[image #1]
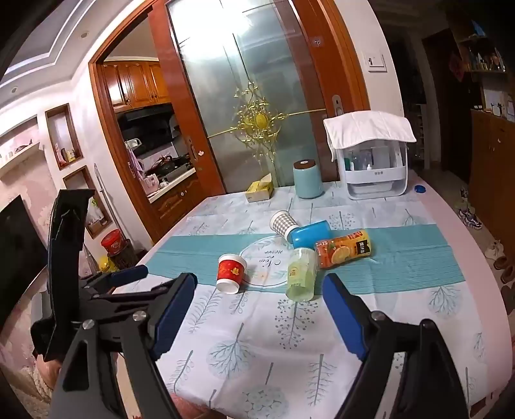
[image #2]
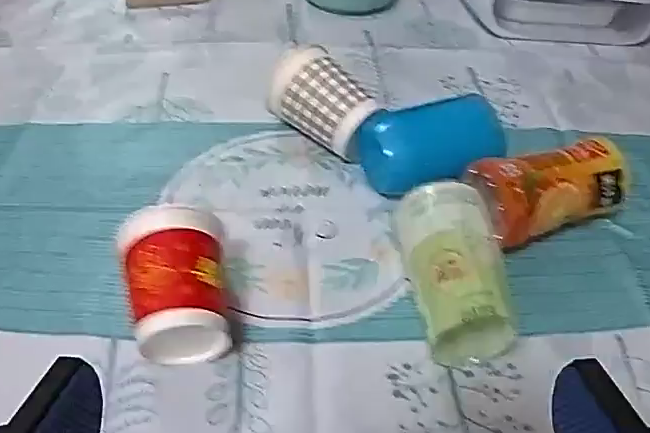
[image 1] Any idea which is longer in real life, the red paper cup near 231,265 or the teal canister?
the teal canister
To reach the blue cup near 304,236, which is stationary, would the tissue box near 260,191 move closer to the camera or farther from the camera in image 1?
closer
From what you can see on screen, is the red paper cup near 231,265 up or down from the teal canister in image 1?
down
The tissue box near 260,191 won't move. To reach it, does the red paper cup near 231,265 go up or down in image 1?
up
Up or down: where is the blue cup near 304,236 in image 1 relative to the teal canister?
down
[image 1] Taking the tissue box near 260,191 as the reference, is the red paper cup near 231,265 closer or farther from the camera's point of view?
closer
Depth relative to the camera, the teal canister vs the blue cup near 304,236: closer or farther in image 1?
farther
